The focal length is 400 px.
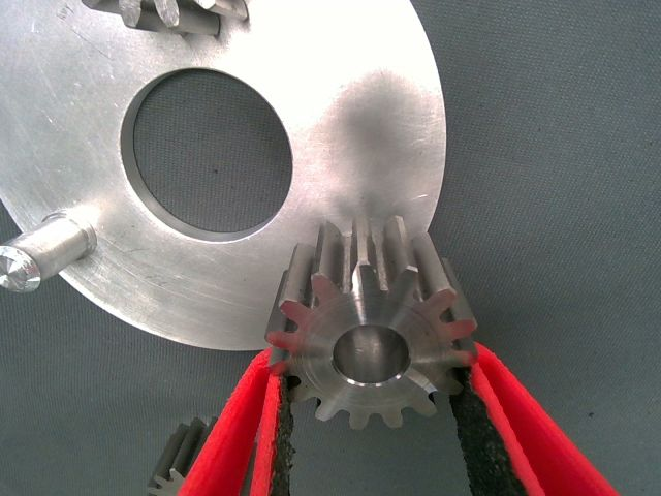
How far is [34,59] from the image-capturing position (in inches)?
4.13

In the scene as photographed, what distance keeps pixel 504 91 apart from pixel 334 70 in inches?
1.88

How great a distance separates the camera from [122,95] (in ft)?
0.356

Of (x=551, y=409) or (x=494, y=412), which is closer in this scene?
(x=494, y=412)

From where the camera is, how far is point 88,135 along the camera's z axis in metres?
0.113

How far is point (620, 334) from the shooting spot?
0.141 meters

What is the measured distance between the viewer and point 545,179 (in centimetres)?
12.0

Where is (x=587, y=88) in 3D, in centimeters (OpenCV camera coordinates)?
(7.0, -4.6, 10.9)

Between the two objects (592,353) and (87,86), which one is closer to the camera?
(87,86)

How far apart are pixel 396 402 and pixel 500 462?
24 millimetres

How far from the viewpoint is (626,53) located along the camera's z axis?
0.105m

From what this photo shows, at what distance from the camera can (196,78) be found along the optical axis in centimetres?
11.1

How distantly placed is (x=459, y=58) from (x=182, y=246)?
9.9cm

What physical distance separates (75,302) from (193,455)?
75 mm

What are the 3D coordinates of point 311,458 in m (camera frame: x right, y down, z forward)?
(-0.010, 0.090, 0.175)

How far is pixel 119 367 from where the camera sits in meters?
0.158

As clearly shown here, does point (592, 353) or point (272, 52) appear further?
point (592, 353)

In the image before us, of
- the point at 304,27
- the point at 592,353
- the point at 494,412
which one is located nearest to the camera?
the point at 494,412

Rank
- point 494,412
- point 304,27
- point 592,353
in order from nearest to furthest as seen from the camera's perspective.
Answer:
point 494,412 → point 304,27 → point 592,353

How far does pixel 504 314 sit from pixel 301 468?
11.3cm

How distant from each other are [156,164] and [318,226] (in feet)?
0.176

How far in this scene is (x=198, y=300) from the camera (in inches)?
5.38

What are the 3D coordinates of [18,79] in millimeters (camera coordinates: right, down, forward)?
(-86, -48, 107)
